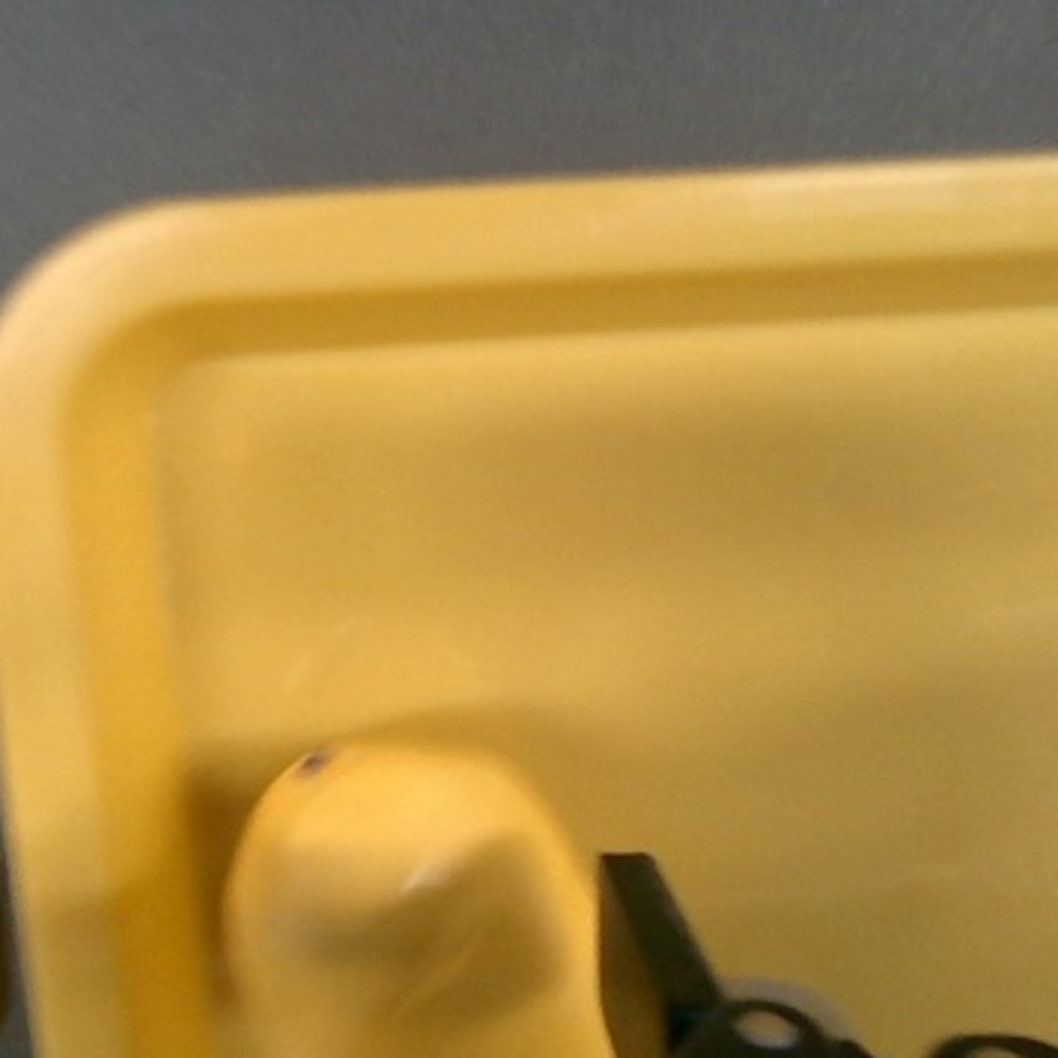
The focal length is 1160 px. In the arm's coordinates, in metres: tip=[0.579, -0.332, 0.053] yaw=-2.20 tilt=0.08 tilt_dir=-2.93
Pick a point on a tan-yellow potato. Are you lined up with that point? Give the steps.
Tan-yellow potato: at (412, 940)
Where the gripper would land: (303, 890)
Offset right in the picture ≈ 0.017 m
Offset up in the picture ≈ -0.008 m
Picture right, in the arm's axes = (cos(yaw), sin(yaw)) = (cos(-2.20), sin(-2.20)) = (-0.589, -0.808)
Picture up, in the arm's axes = (-sin(yaw), cos(yaw)) = (0.808, -0.589)
Move = offset right · picture right + offset up · picture up = 0.017 · (-0.589, -0.808) + (-0.008) · (0.808, -0.589) = (-0.016, -0.009) m
New position = tip + move = (0.579, -0.332) + (-0.016, -0.009) = (0.563, -0.341) m
Length of the move = √((-0.016)² + (-0.009)²) = 0.018 m
Lined up (within 0.02 m)? 0.018 < 0.02, so yes
